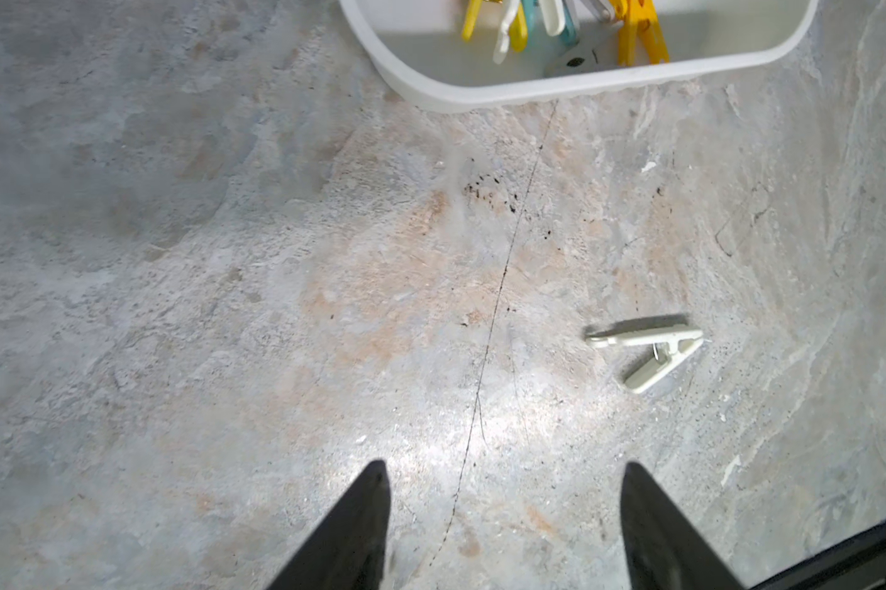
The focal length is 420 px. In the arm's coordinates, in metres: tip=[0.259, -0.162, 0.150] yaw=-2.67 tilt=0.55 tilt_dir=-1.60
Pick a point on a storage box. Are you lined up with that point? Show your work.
Storage box: at (562, 92)
Spot straight below the gripper: (431, 338)
Gap right in the picture ~ 0.048 m
Gap up in the picture ~ 0.110 m
Picture right, in the arm's axes = (cos(yaw), sin(yaw)) = (cos(-2.67), sin(-2.67)) = (-0.891, -0.454)
Picture up, in the arm's axes = (-sin(yaw), cos(yaw)) = (0.454, -0.891)
Move = gap right * picture right + gap up * picture up = 0.048 * (-0.891, -0.454) + 0.110 * (0.454, -0.891) = (0.007, -0.120) m
Target = tip + move = (0.259, -0.162) + (0.007, -0.120) = (0.266, -0.282) m
Length of the move = sqrt(0.007**2 + (-0.120)**2) = 0.120 m
Lined up (within 0.02 m)? 0.120 >= 0.02, so no
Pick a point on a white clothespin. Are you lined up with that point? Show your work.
White clothespin: at (648, 337)
Spot straight below the gripper: (431, 338)
Gap right in the picture ~ 0.129 m
Gap up in the picture ~ -0.005 m
Picture right, in the arm's axes = (cos(yaw), sin(yaw)) = (cos(-2.67), sin(-2.67)) = (-0.891, -0.454)
Picture up, in the arm's axes = (-sin(yaw), cos(yaw)) = (0.454, -0.891)
Move = gap right * picture right + gap up * picture up = 0.129 * (-0.891, -0.454) + (-0.005) * (0.454, -0.891) = (-0.117, -0.054) m
Target = tip + move = (0.259, -0.162) + (-0.117, -0.054) = (0.142, -0.216) m
Length of the move = sqrt((-0.117)**2 + (-0.054)**2) = 0.129 m
Lined up (within 0.02 m)? 0.129 >= 0.02, so no
